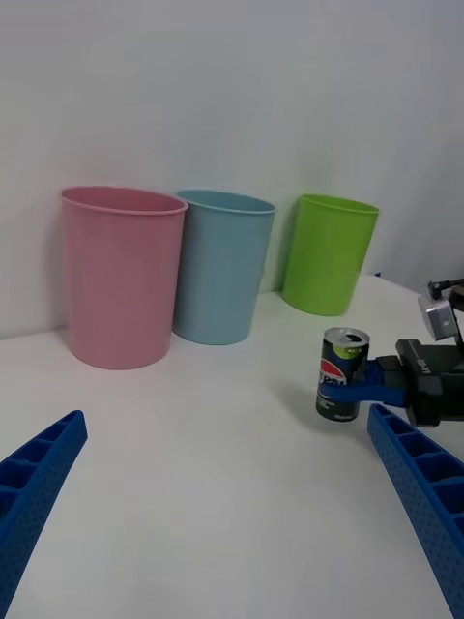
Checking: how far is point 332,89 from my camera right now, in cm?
68.9 cm

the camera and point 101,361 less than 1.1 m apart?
Yes

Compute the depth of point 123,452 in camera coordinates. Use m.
0.385 m

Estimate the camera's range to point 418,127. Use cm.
88.4 cm

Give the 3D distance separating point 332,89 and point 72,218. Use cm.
53.9 cm

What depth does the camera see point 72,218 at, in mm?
431 mm

